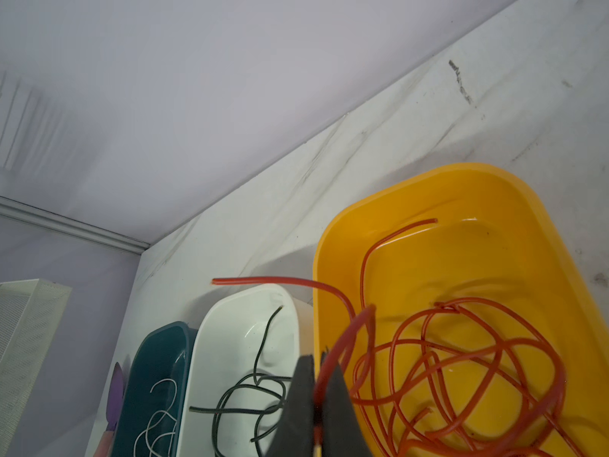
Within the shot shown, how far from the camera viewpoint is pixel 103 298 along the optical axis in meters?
0.692

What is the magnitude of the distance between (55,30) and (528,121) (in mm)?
516

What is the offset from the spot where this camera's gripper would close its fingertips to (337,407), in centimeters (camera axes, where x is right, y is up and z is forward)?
(0.6, 0.4, -2.7)

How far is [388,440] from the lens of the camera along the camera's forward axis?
19.8 centimetres

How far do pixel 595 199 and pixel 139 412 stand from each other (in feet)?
1.826

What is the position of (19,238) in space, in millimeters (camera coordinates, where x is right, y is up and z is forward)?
(-647, -20, 613)

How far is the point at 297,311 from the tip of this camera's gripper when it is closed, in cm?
13.5

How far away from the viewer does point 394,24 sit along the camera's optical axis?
297 mm

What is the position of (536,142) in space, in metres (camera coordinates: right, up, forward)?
(0.193, 0.067, 0.203)

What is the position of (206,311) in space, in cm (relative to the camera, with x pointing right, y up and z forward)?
(-16.3, -12.9, 44.1)

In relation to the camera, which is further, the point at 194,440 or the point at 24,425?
the point at 24,425

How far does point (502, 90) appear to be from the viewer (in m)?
0.235

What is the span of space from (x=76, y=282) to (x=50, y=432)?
0.289 meters

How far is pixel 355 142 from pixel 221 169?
0.946 ft

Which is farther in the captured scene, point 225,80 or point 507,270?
point 225,80

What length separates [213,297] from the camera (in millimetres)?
442

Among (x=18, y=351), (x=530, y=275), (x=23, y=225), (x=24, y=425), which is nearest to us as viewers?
(x=530, y=275)

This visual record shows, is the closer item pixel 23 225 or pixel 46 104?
pixel 46 104

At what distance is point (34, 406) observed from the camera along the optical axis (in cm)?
55.6

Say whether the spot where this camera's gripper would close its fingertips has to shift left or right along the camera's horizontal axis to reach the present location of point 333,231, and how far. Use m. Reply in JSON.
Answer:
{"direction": "right", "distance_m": 0.024}

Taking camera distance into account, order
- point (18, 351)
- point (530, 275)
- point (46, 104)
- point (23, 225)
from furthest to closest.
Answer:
point (23, 225), point (18, 351), point (46, 104), point (530, 275)

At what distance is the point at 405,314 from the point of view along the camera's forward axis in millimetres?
224

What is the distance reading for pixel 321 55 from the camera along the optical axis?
1.075ft

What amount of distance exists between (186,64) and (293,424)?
15.85 inches

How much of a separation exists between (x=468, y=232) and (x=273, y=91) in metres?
0.309

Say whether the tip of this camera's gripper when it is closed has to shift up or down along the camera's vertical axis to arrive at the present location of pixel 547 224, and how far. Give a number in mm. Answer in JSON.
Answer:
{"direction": "up", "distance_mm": 50}

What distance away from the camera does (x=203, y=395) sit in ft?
0.974
